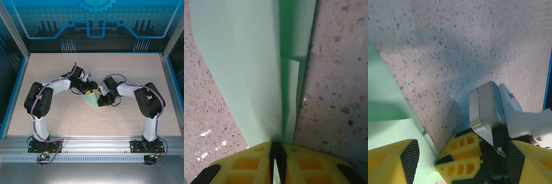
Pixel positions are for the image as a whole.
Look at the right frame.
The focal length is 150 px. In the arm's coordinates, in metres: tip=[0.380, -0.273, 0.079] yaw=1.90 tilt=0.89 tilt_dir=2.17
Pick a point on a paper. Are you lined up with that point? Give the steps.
Paper: at (368, 107)
Going straight down, the gripper lands at: (405, 116)
Gap right in the picture ≈ -0.029 m
Gap up in the picture ≈ 0.017 m
Picture right, in the arm's axes = (cos(yaw), sin(yaw)) = (cos(1.90), sin(1.90)) = (-0.323, 0.946)
Picture up, in the arm's axes = (-sin(yaw), cos(yaw)) = (-0.946, -0.323)
Move = gap right × picture right + gap up × picture up = -0.029 × (-0.323, 0.946) + 0.017 × (-0.946, -0.323) = (-0.007, -0.033) m
New position = tip + move = (0.380, -0.273) + (-0.007, -0.033) = (0.373, -0.306) m
Length of the move = √((-0.007)² + (-0.033)²) = 0.034 m
Lined up (within 0.02 m)? 0.034 ≥ 0.02, so no
